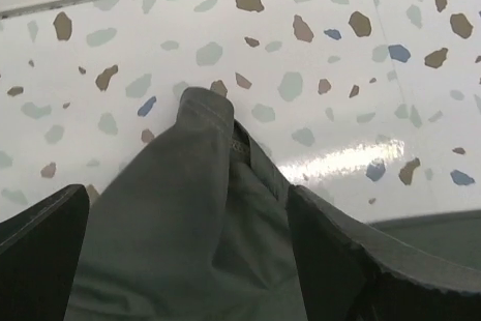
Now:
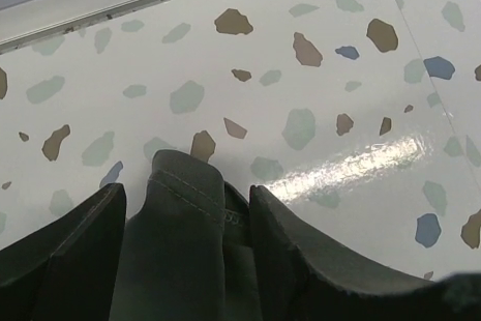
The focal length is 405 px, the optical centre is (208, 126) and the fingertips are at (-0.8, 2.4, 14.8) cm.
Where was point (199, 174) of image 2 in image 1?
[218, 104]
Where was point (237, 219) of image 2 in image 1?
[238, 146]
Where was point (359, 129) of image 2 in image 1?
[334, 92]
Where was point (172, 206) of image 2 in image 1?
[196, 125]
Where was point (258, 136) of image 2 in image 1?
[259, 88]
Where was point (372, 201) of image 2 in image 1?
[338, 144]
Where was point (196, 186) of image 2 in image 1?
[214, 114]
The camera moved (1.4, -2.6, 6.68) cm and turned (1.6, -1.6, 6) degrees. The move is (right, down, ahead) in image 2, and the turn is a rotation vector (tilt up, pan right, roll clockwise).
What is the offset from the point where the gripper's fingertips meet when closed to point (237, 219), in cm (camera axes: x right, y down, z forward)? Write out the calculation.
Match in image 1: (238, 146)
Lens distortion: small
Without the rotation = (238, 146) rotated by (-1.6, 1.6, -6) degrees = (252, 154)
Parallax in y = 154 - 219 = -65 px
Pixels from centre = 154 - 126 = 28 px
Depth = (focal length · move down - pixels from centre · move ahead) / parallax = (405 · (-2.6) - 28 · 6.68) / (-65) = (-1053 - 187.04) / (-65) = -1240.04 / (-65) = 19.1 cm
Right of the camera = (x - centre x) · depth / focal length = (237 - 208) · 19.1 / 405 = 1.4 cm
Down from the camera = (y - centre y) · depth / focal length = (219 - 126) · 19.1 / 405 = 4.4 cm
From the fingertips = (right, down, depth) - fingertips = (1.4, 4.4, 19.1) - (-0.8, 2.4, 14.8) = (2.2, 2.0, 4.3) cm
Between the fingers? no
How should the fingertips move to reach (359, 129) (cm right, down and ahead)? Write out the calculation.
Match in image 1: (334, 92)
Lens distortion: small
Without the rotation = (334, 92) rotated by (-1.6, 1.6, -6) degrees = (342, 89)
Parallax in y = 89 - 129 = -40 px
Pixels from centre = 89 - 126 = -37 px
Depth = (focal length · move down - pixels from centre · move ahead) / parallax = (405 · (-2.6) - (-37) · 6.68) / (-40) = (-1053 - (-247.16)) / (-40) = -805.84 / (-40) = 20.1 cm
Right of the camera = (x - centre x) · depth / focal length = (359 - 208) · 20.1 / 405 = 7.5 cm
Down from the camera = (y - centre y) · depth / focal length = (129 - 126) · 20.1 / 405 = 0.1 cm
From the fingertips = (right, down, depth) - fingertips = (7.5, 0.1, 20.1) - (-0.8, 2.4, 14.8) = (8.3, -2.3, 5.3) cm
Between the fingers? no
